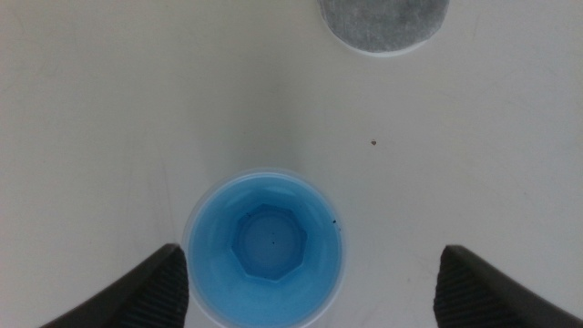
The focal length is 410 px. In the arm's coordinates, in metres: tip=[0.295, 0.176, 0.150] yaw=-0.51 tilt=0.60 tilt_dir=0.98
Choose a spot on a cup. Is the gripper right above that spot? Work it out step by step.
Cup: at (265, 246)
Where the gripper would land: (290, 274)
Error right in the image ≈ -0.015 m
Error up in the image ≈ 0.017 m
Image right, in the arm's axes = (cos(yaw), sin(yaw)) = (cos(-0.51), sin(-0.51)) = (0.873, -0.488)
Image up, in the arm's axes = (-sin(yaw), cos(yaw)) = (0.488, 0.873)
Move = error right × image right + error up × image up = -0.015 × (0.873, -0.488) + 0.017 × (0.488, 0.873) = (-0.005, 0.022) m
Goal = tip + move = (0.295, 0.176) + (-0.005, 0.022) = (0.290, 0.198) m
Length of the move = √((-0.005)² + 0.022²) = 0.023 m
Lined up (within 0.02 m)? 0.023 ≥ 0.02, so no
